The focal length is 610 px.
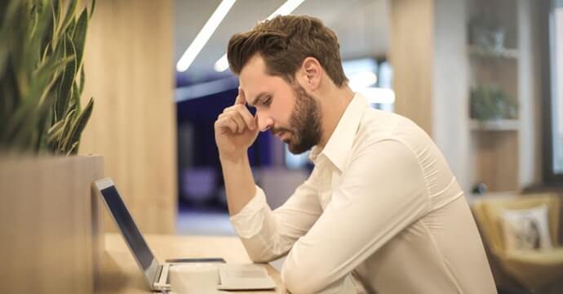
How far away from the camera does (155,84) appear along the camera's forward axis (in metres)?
4.30

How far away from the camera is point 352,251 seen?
4.07 feet

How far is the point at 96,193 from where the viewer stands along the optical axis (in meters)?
1.20

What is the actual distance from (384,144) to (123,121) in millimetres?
3246

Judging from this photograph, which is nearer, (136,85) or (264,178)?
(136,85)

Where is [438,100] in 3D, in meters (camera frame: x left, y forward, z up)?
(-1.25, 4.81, 0.37)

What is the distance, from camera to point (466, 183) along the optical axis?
5.12 meters

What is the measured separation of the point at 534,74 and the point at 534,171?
86 centimetres

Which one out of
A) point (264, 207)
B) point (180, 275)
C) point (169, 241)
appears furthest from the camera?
point (169, 241)

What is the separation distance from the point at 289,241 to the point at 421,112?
3.29 meters

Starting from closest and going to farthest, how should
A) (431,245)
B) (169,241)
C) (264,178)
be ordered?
1. (431,245)
2. (169,241)
3. (264,178)

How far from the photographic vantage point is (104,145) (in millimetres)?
4273

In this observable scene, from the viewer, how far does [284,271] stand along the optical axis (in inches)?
50.2

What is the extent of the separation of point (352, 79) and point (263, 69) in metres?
5.79

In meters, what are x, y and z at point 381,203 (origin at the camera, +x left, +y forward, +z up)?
(-0.21, 1.29, -0.12)

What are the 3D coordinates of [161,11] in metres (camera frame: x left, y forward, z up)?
(0.86, 4.32, 0.97)

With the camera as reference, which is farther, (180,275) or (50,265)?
(180,275)

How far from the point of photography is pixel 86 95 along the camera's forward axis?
13.9ft

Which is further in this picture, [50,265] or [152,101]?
[152,101]

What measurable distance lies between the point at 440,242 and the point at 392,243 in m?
0.11

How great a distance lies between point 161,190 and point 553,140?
350 cm

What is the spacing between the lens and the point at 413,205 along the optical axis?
134 centimetres

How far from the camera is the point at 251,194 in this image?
1741 mm
